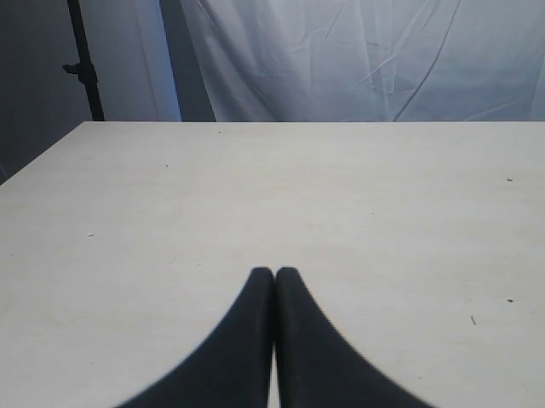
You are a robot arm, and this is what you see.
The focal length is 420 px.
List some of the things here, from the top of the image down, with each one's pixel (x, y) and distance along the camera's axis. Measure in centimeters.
- white plastic sheet: [284, 60], 76.3 cm
- black metal pole: [85, 71], 72.3 cm

